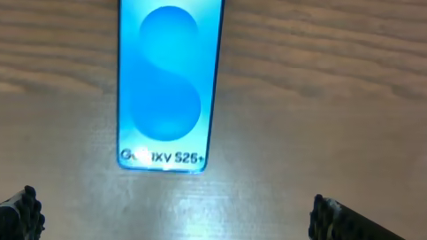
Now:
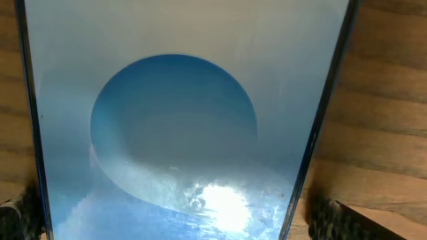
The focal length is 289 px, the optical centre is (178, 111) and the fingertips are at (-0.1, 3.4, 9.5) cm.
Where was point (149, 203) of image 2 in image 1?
[161, 67]
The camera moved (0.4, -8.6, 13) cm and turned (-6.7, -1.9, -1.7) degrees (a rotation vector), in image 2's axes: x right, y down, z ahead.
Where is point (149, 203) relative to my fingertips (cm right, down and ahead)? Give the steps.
In image 1: (161, 67)
Lens distortion: small
Corrected for the turn = (161, 67) rotated by (6.7, 1.9, 1.7) degrees = (172, 31)
Parallax in y = 31 - 203 = -172 px
Pixels from centre = 31 - 111 = -80 px
Depth = (focal length * move down - pixels from centre * move ahead) / parallax = (289 * (-8.6) - (-80) * 13) / (-172) = (-2485.4 - (-1040)) / (-172) = -1445.4 / (-172) = 8.4 cm
Right of the camera = (x - centre x) * depth / focal length = (149 - 178) * 8.4 / 289 = -0.8 cm
Down from the camera = (y - centre y) * depth / focal length = (203 - 111) * 8.4 / 289 = 2.7 cm
From the fingertips = (right, down, depth) - fingertips = (-0.8, 2.7, 8.4) - (-0.1, 3.4, 9.5) = (-0.7, -0.7, -1.1) cm
Between the fingers? maybe
